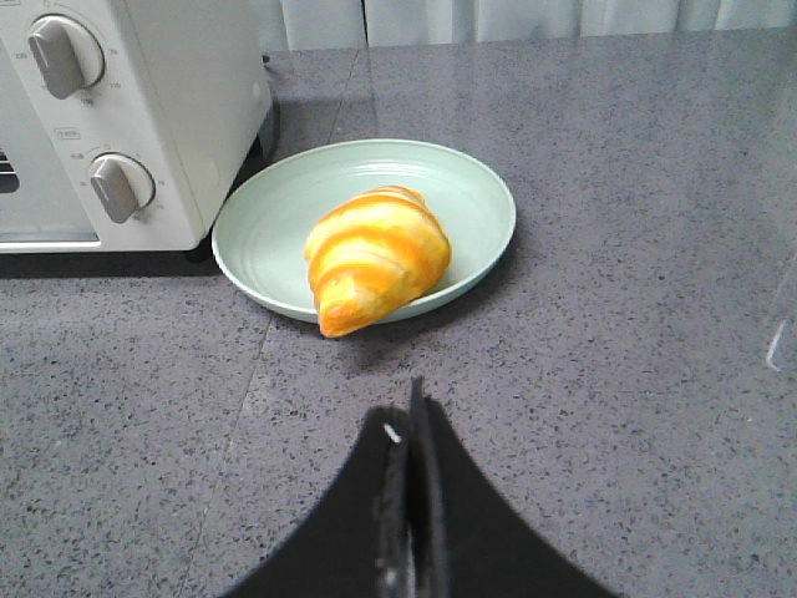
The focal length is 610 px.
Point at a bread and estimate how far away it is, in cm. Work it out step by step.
Location: (377, 252)
Edges: (313, 289), (435, 219)
Apparent span = √((435 - 313)² + (289 - 219)²) = 141 px
Real span ≈ 7.7 cm
Distance from the camera = focal length · real span / apparent span = 610 · 7.7 / 141 = 33.3 cm
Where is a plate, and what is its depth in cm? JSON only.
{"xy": [267, 218], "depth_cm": 43.4}
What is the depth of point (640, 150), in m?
0.49
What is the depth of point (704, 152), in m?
0.48
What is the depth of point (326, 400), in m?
0.32
